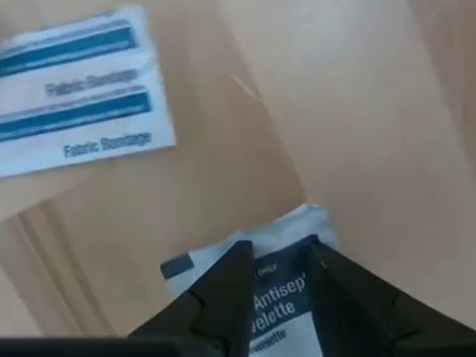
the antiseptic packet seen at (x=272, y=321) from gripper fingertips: 0.8 in
